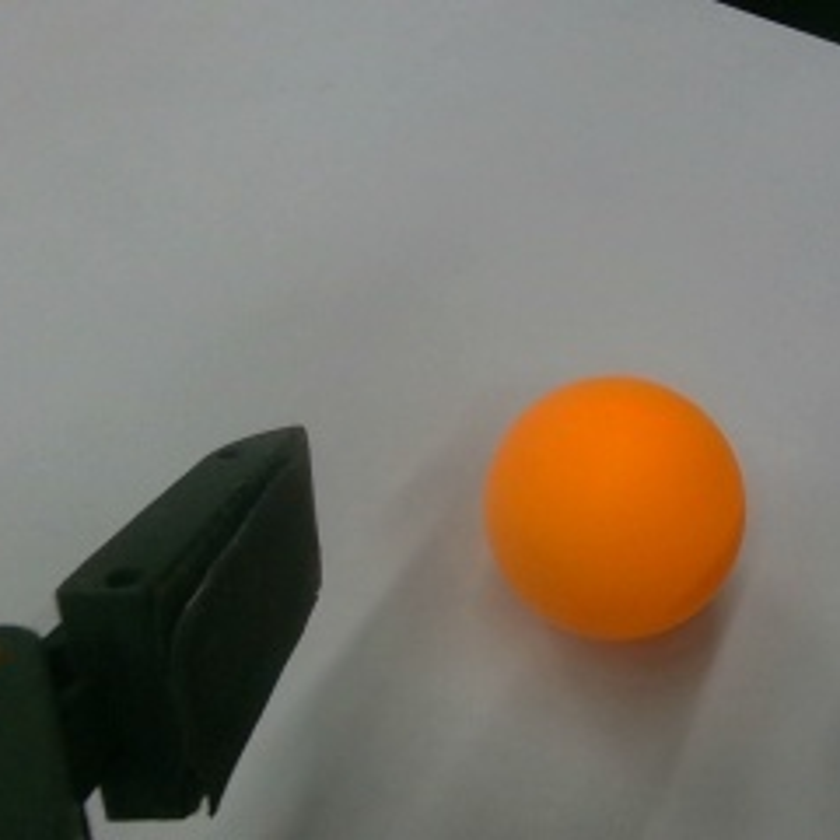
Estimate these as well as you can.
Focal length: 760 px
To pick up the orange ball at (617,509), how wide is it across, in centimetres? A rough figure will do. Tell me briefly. Roughly 4 centimetres.
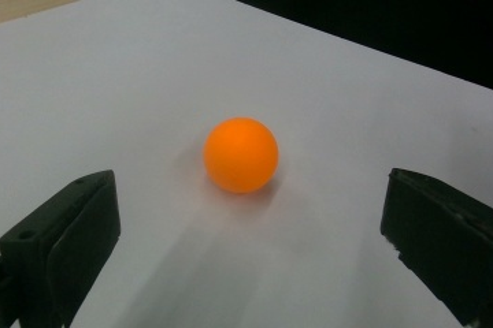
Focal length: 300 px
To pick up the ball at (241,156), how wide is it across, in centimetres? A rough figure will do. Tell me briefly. Roughly 4 centimetres.
